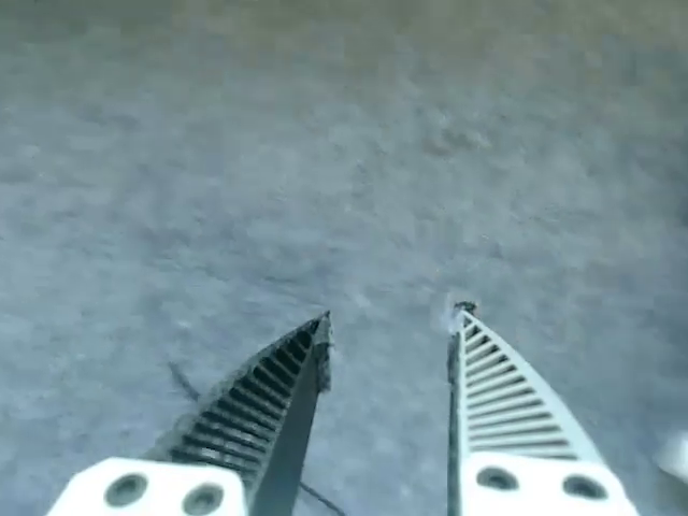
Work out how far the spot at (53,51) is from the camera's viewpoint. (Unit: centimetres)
Depth: 34.8 centimetres.

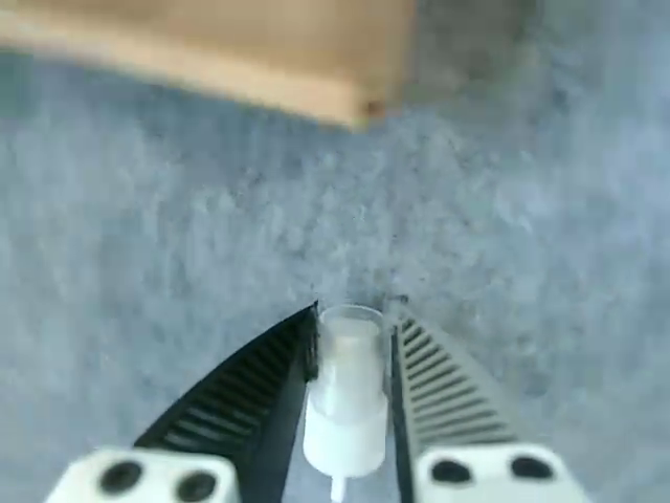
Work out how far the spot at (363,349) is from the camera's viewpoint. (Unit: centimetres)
Depth: 11.9 centimetres.

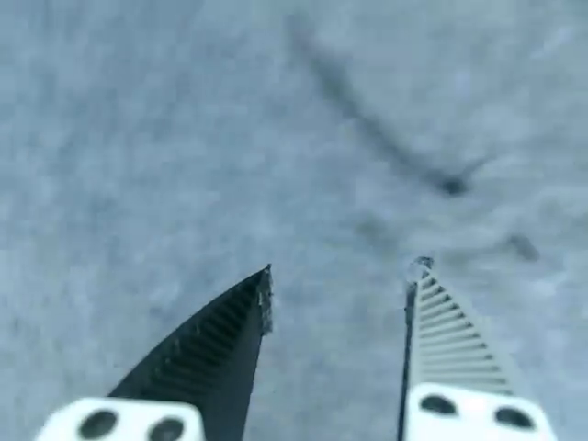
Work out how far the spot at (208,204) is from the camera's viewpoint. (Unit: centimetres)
Depth: 15.3 centimetres.

